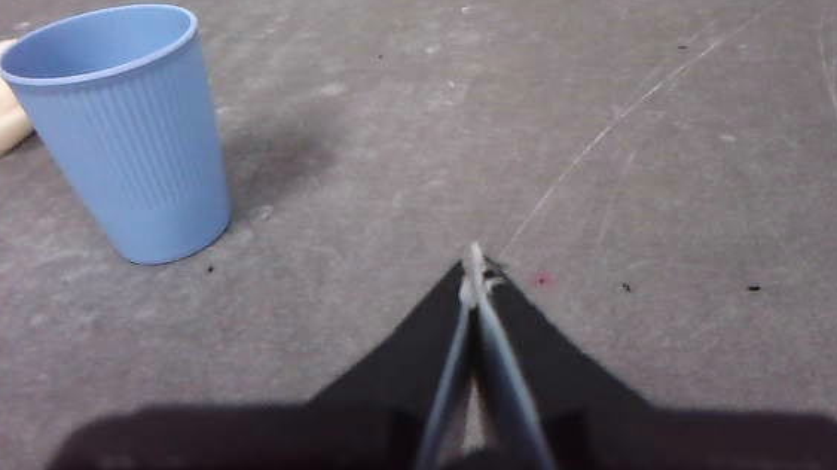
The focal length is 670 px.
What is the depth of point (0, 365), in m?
0.28
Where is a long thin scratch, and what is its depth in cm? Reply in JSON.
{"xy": [595, 143], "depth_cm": 39.0}
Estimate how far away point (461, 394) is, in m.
0.11
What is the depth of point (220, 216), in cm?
33.9
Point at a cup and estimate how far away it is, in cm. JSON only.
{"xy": [121, 128], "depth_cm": 25.6}
